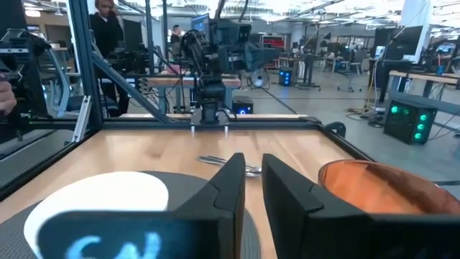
If the gripper must move toward the utensil at pixel <253, 170>, should it shift left or right in this view?
1: left 2: right
2

Suppose a hand presses on the camera-view left side of the utensil at pixel <253, 170> and shoves it sideways; will the utensil at pixel <253, 170> go away from the gripper or toward the gripper?
1: away from the gripper 2: toward the gripper
1

